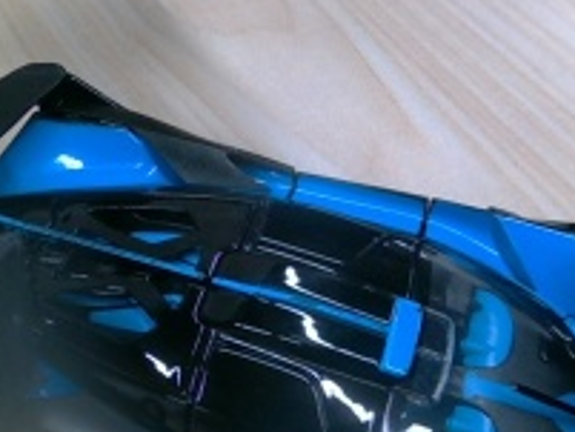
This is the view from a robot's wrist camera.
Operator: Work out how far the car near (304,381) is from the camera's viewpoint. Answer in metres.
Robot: I'd estimate 0.085 metres.
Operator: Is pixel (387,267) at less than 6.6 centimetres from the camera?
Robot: no
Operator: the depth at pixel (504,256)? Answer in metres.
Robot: Around 0.105 metres.
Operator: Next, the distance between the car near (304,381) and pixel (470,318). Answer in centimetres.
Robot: Roughly 3.0 centimetres.
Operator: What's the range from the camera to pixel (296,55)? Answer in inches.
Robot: It's about 6.5 inches away.
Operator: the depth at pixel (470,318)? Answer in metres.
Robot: Estimated at 0.098 metres.
